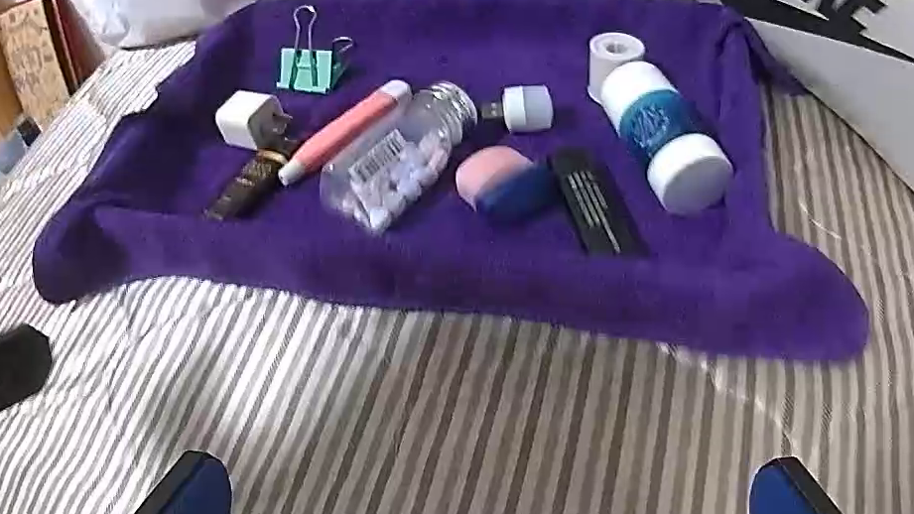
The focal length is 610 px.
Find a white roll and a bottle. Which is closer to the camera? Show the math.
White roll: pixel (608, 49), depth ≈ 30.5 cm
Bottle: pixel (371, 184), depth ≈ 26.3 cm
Compare the depths: 26.3 < 30.5
Closer: bottle
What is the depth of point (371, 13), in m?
0.364
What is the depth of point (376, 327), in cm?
25.0
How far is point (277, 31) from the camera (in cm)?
37.5
